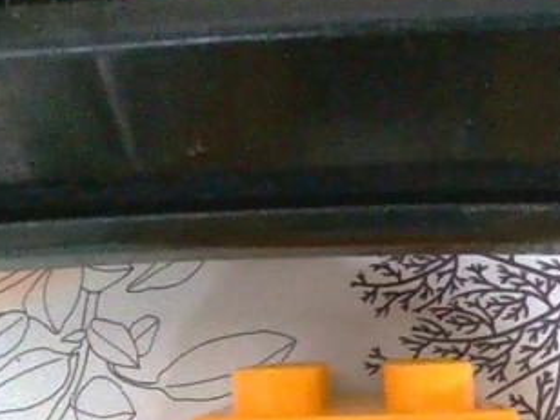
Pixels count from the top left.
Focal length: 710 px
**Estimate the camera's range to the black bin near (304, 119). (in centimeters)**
6.4 centimeters.

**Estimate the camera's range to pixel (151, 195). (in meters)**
0.072 meters.

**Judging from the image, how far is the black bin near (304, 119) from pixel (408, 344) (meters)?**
0.045 meters.

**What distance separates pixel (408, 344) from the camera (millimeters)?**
96 millimeters.

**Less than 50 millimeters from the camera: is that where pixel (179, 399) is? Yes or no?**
No.

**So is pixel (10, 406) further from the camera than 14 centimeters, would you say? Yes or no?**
No.

